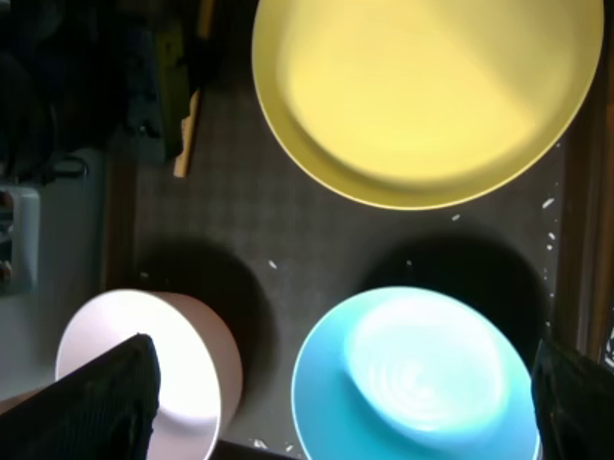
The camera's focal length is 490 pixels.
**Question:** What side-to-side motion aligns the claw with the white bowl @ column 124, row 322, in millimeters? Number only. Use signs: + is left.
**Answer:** 140

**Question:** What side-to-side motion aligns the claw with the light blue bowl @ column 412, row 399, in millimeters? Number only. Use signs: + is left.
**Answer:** -40

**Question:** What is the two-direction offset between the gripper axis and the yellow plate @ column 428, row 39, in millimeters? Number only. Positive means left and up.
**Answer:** -48, 42

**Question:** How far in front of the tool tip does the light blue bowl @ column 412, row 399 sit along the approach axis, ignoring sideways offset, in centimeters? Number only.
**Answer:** 13.2

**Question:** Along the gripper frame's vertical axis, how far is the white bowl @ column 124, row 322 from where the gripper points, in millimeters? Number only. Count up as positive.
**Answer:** -128

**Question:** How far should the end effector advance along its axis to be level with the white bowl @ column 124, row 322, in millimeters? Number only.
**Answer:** 177

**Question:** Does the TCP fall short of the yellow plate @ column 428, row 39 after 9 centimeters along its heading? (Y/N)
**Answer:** Y

